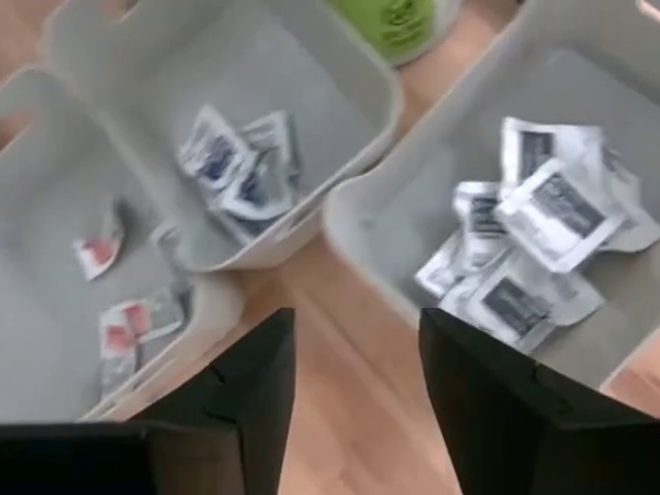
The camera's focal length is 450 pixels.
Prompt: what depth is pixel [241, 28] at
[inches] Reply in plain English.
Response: It's 12.6 inches away.

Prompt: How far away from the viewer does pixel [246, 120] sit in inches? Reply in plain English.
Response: It's about 12.2 inches away.

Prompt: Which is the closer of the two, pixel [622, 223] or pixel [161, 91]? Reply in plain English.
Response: It looks like pixel [622, 223] is nearer.

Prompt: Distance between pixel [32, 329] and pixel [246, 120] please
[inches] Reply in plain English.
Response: Looks like 8.1 inches.

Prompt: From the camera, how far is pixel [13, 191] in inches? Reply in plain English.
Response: Close to 12.4 inches.

